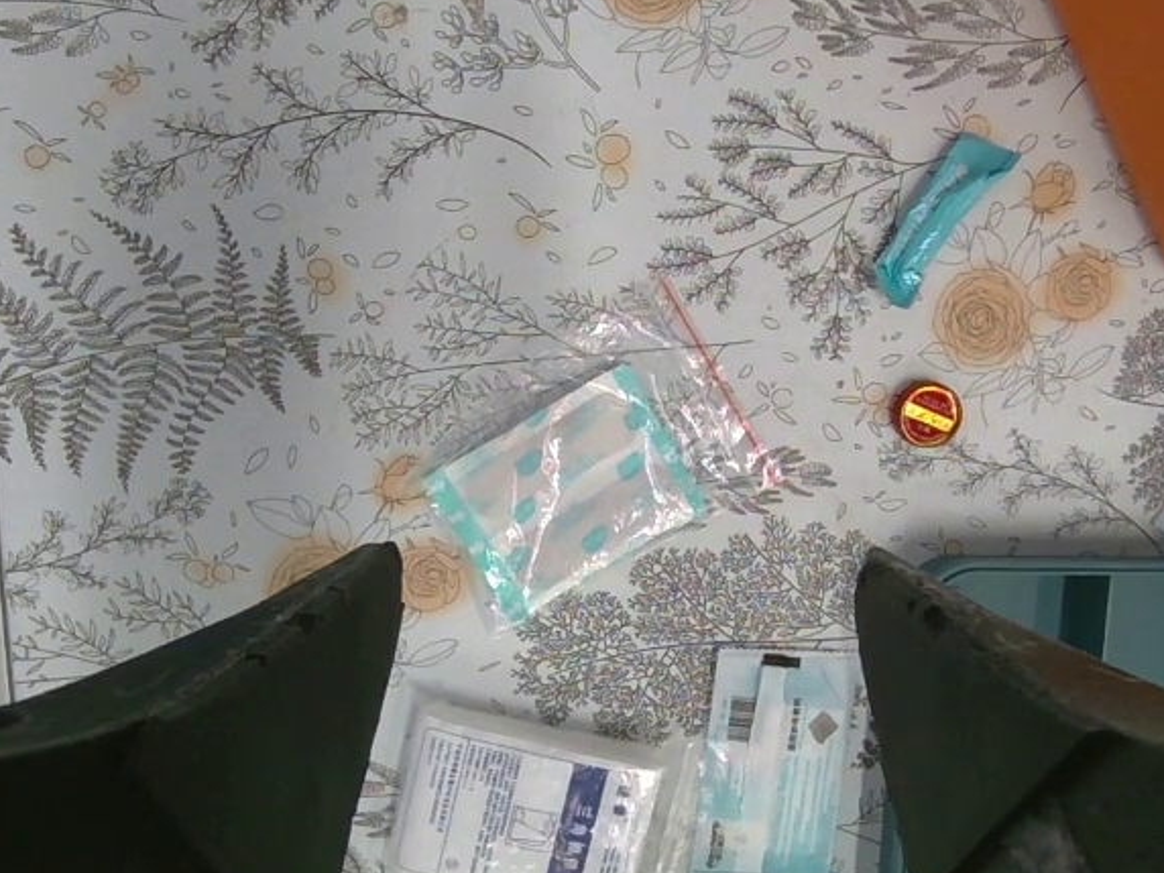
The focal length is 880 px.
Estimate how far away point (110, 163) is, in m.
0.314
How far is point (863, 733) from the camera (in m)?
0.363
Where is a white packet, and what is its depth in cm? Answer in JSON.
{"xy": [538, 810], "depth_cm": 33.3}
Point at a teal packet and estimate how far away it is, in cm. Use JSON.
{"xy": [975, 163], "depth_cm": 32.8}
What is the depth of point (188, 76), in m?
0.312
